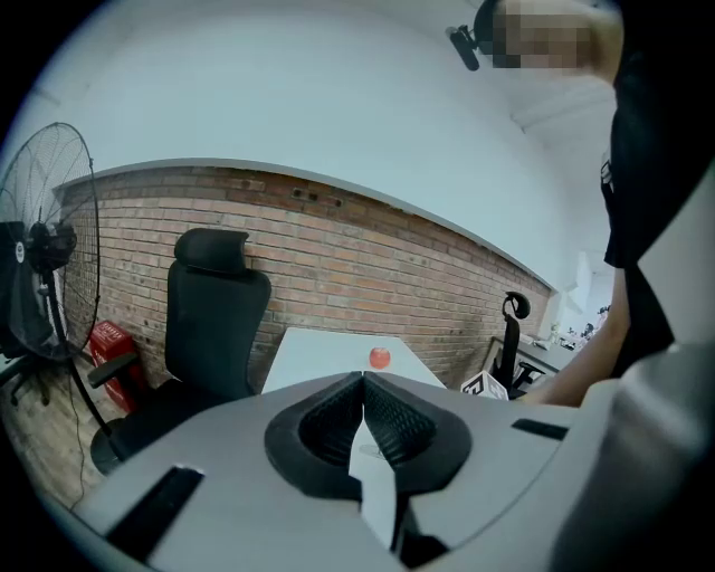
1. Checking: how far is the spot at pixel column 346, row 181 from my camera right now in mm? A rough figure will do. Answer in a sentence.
From the lens, the spot at pixel column 346, row 181 is about 622mm away.
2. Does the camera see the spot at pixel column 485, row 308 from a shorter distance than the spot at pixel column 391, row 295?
nope
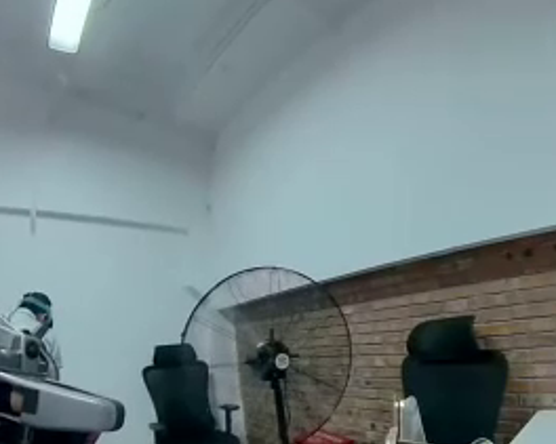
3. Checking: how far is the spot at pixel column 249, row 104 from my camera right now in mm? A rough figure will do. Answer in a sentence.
From the lens, the spot at pixel column 249, row 104 is about 3148mm away.
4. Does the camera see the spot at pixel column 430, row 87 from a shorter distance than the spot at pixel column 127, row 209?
yep
